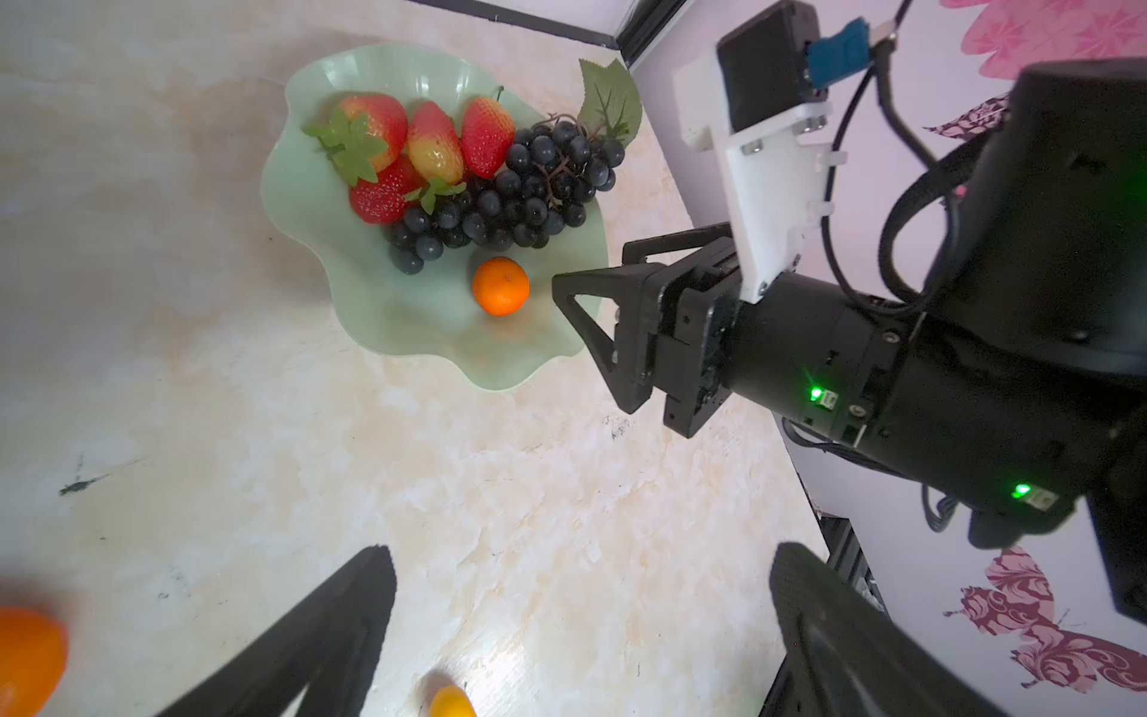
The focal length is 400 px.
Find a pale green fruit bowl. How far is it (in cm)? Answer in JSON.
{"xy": [499, 345], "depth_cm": 27.7}
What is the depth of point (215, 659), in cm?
18.9
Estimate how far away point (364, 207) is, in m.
0.263
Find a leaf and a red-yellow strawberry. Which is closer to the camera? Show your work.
Leaf: pixel (611, 106), depth ≈ 31.8 cm
Red-yellow strawberry: pixel (436, 150), depth ≈ 25.9 cm
Compare the depths: 25.9 < 31.8
Closer: red-yellow strawberry
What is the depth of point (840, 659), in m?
0.069
